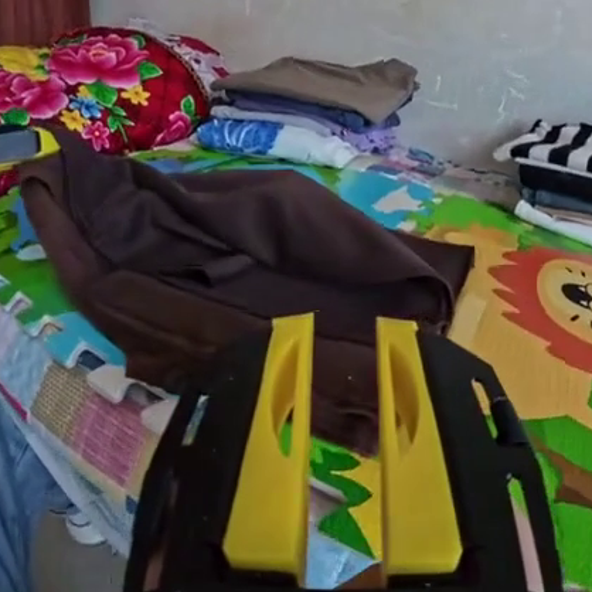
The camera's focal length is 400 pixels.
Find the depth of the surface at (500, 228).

About 0.633 m from the camera.

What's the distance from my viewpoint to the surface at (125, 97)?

It's 0.936 m away.

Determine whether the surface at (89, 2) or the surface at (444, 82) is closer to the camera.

The surface at (444, 82) is nearer.

